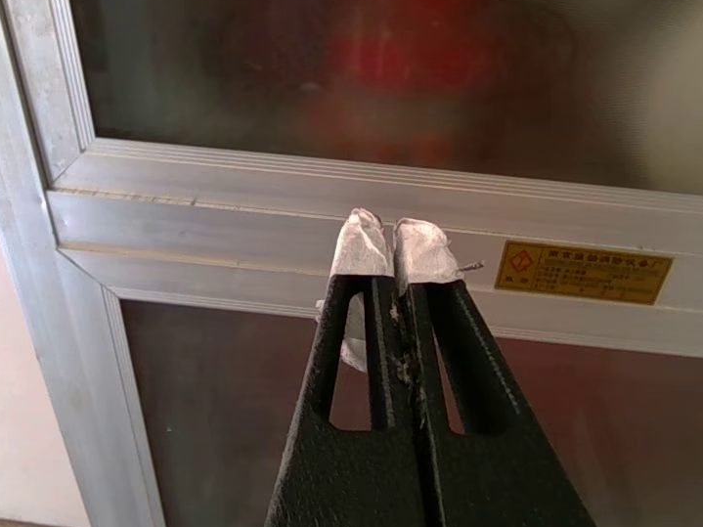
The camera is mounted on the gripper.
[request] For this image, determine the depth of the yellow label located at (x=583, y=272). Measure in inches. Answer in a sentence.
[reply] The depth is 13.9 inches.
